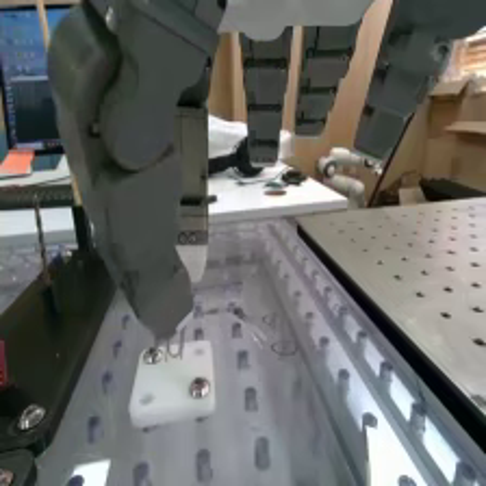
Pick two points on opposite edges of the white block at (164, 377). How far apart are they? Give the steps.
Actual size ≈ 3.9 cm
Endpoints: (134, 381), (214, 373)
Size in pixels = sqrt((214 - 134)^2 + (381 - 373)^2) = 80 px
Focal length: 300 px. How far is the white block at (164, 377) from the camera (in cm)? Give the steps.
Distance from the camera = focal length * actual size / size in pixels = 300 * 3.9 / 80 = 14.6 cm
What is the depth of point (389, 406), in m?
0.140
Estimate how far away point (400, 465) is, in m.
0.117
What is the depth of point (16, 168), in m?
0.872
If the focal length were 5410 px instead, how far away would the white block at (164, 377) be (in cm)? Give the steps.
Distance from the camera = focal length * actual size / size in pixels = 5410 * 3.9 / 80 = 263.7 cm
